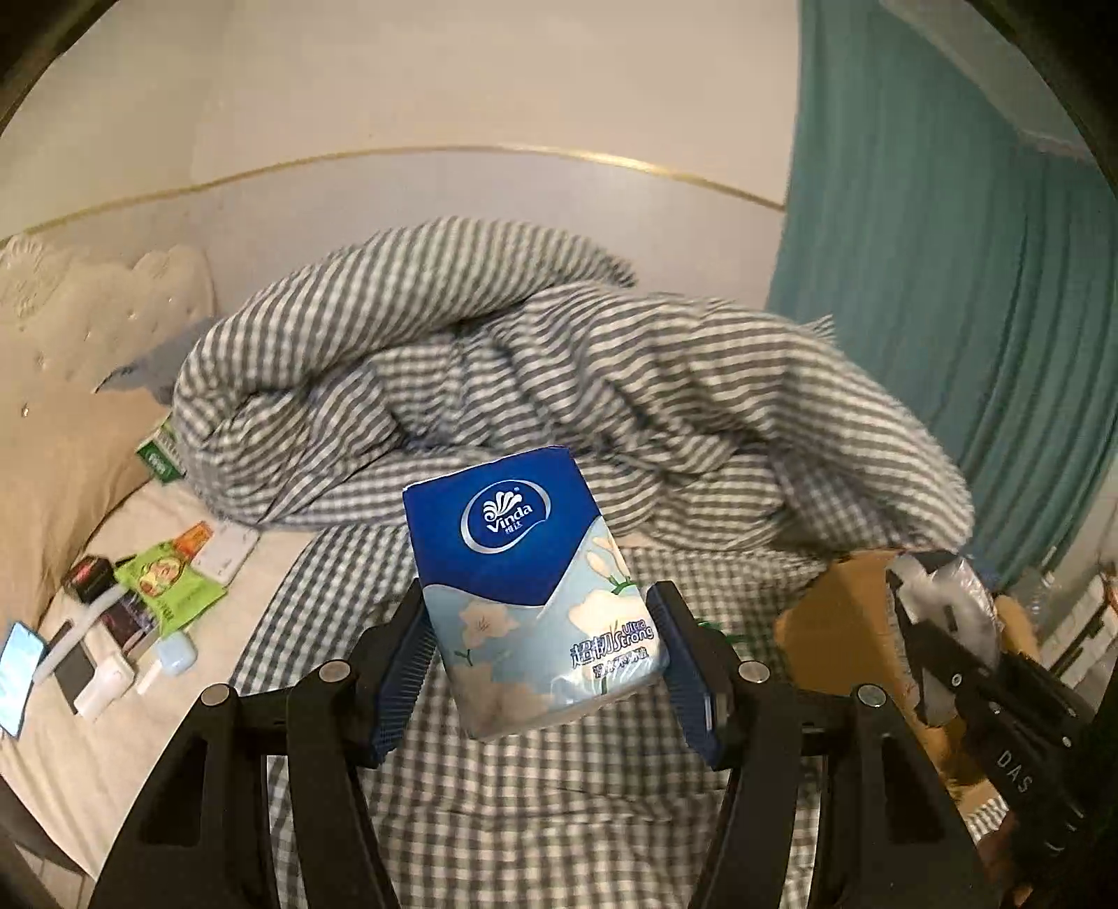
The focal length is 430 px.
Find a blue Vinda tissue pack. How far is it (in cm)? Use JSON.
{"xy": [545, 629], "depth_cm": 9.2}
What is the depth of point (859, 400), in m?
0.386
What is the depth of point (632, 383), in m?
0.452
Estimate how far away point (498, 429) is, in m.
0.535
